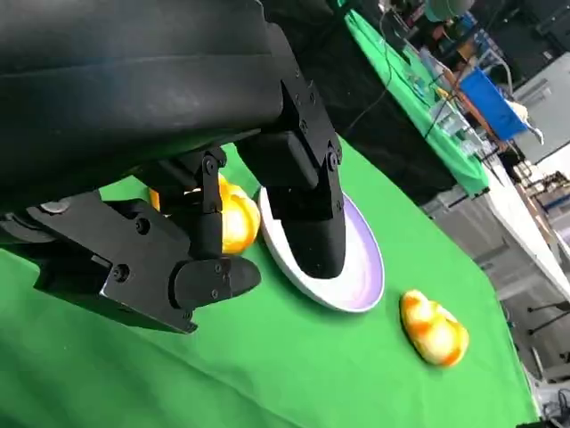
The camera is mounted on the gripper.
How much distance separates the camera from the spot at pixel 362,389?
[A] 215 mm
[B] 340 mm
[C] 850 mm
[D] 537 mm
Answer: [B]
I want to know how far the spot at pixel 496,177 is from the spot at pixel 444,318.
[A] 1359 mm
[B] 4382 mm
[C] 2007 mm
[D] 2966 mm
Answer: [A]
How far is the spot at pixel 525,14 away from the spot at pixel 379,306?
[A] 4440 mm
[B] 675 mm
[C] 2369 mm
[D] 1264 mm
Answer: [C]
